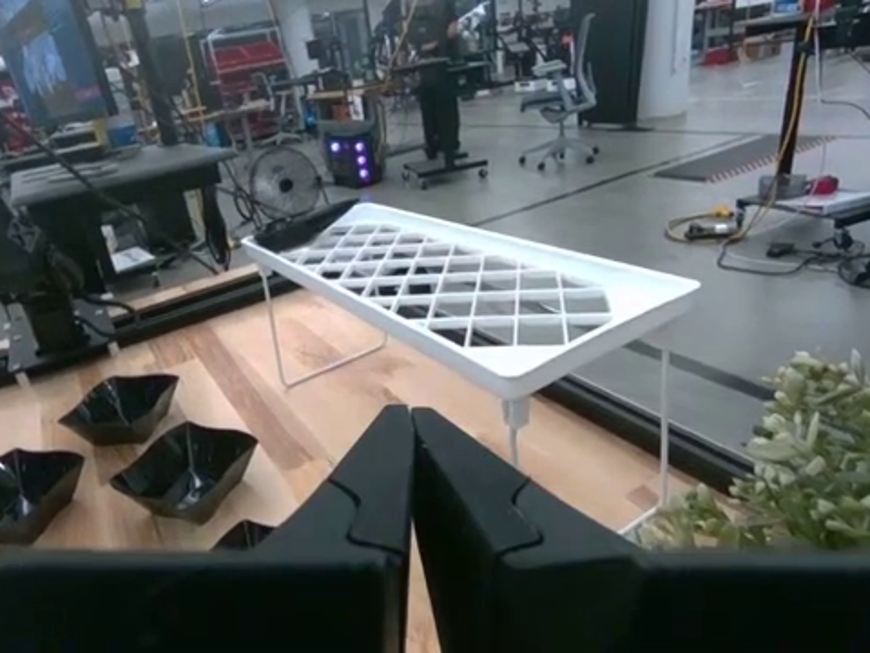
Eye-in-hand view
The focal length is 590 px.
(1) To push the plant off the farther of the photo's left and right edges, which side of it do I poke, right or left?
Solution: right
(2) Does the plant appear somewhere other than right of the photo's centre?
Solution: no
